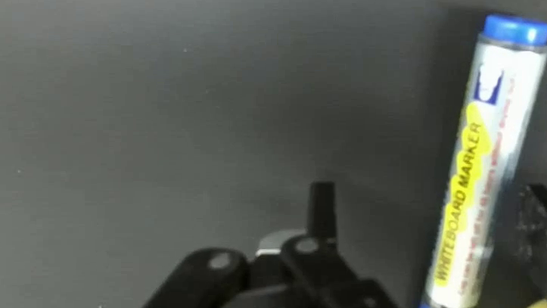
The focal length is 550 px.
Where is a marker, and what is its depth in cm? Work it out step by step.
Location: (513, 39)
Endpoints: (451, 169), (507, 184)
Span in the image = √((507 - 451)² + (184 - 169)²) = 58 px
Actual span ≈ 1.6 cm
Distance from the camera = focal length · actual span / span in the image = 550 · 1.6 / 58 = 15.2 cm
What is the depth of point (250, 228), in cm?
19.0
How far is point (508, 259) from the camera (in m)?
0.19
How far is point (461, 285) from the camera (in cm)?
17.2
